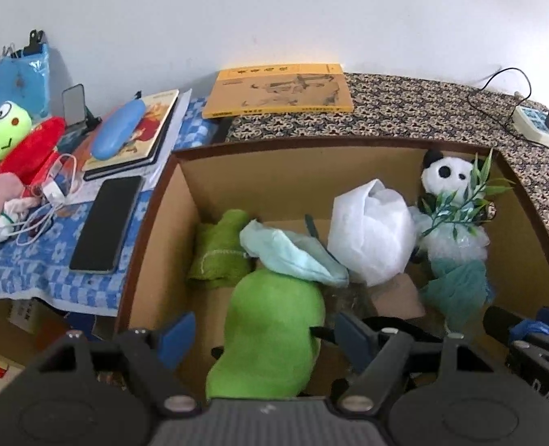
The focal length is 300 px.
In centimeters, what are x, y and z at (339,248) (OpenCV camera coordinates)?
(4.8, 1.9, 22.0)

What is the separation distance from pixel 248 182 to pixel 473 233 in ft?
0.702

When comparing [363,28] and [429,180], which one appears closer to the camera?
[429,180]

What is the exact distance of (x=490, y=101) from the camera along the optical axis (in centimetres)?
49.5

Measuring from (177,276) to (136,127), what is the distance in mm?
362

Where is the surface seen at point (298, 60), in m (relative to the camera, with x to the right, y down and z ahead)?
(0.050, -0.340, 0.562)

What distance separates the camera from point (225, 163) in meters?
0.267

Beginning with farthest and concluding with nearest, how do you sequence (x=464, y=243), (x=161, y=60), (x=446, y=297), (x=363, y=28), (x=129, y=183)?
1. (x=161, y=60)
2. (x=363, y=28)
3. (x=129, y=183)
4. (x=464, y=243)
5. (x=446, y=297)

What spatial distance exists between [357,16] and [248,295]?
0.557 meters

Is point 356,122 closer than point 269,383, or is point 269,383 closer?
point 269,383

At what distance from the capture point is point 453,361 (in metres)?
0.068

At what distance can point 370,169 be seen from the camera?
259 mm

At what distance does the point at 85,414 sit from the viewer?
1.79 inches

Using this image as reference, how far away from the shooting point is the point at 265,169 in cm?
26.8

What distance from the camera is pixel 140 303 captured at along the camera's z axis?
0.190 meters

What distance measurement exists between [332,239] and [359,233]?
21 mm

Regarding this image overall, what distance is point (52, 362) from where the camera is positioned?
64mm
